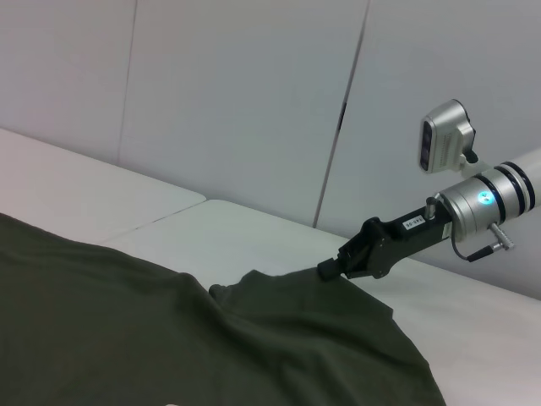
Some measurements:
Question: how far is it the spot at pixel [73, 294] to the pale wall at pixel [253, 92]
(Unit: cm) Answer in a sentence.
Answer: Taking depth into account, the spot at pixel [73, 294] and the pale wall at pixel [253, 92] are 47.2 cm apart.

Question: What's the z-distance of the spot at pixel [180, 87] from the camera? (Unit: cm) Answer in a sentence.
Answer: From the lens, the spot at pixel [180, 87] is about 87.6 cm away.

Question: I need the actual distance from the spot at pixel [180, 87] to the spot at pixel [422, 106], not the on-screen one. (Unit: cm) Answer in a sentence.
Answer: The direct distance between the spot at pixel [180, 87] and the spot at pixel [422, 106] works out to 39.5 cm.

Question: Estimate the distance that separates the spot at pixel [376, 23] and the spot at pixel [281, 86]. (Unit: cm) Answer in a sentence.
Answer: The 3D distance between the spot at pixel [376, 23] and the spot at pixel [281, 86] comes to 16.9 cm.

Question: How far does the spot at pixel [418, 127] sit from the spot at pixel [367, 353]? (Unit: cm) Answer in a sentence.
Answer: The vector from the spot at pixel [367, 353] to the spot at pixel [418, 127] has a length of 40.9 cm.

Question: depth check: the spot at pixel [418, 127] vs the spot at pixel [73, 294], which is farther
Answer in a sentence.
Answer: In this photo, of the spot at pixel [418, 127] and the spot at pixel [73, 294], the more distant one is the spot at pixel [418, 127].

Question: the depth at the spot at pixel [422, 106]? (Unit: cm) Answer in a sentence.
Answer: In this image, the depth of the spot at pixel [422, 106] is roughly 76.0 cm.

